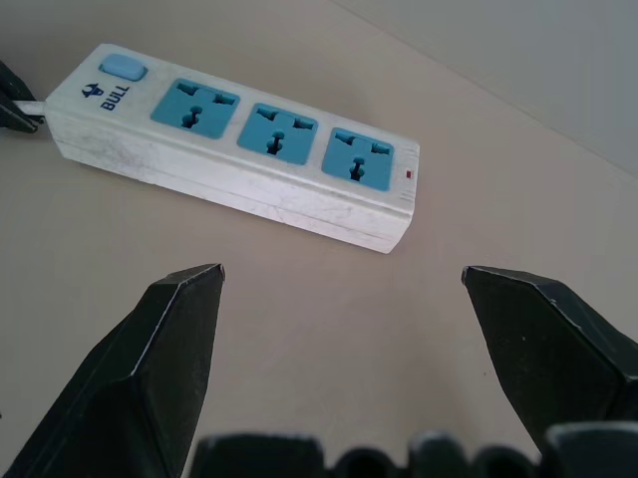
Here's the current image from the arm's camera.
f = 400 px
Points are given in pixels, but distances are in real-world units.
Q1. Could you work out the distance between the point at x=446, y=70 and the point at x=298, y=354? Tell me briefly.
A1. approx 294 mm

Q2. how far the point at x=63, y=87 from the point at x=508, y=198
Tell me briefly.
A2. About 280 mm.

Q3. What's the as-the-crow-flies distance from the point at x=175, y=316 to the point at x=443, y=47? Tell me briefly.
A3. Roughly 361 mm.

